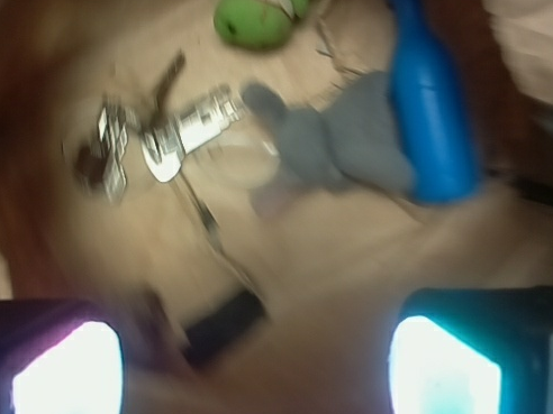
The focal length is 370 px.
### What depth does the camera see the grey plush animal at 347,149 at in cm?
Roughly 17.0cm

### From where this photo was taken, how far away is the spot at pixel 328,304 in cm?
Roughly 21.4cm

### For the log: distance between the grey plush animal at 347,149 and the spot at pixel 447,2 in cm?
Roughly 9.9cm

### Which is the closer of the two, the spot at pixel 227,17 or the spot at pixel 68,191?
The spot at pixel 227,17

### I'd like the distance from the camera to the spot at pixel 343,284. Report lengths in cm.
Roughly 21.2cm

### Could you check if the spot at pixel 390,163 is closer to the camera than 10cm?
No

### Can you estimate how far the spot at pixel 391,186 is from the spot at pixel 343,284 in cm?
Roughly 6.3cm

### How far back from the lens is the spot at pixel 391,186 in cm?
Roughly 18.3cm

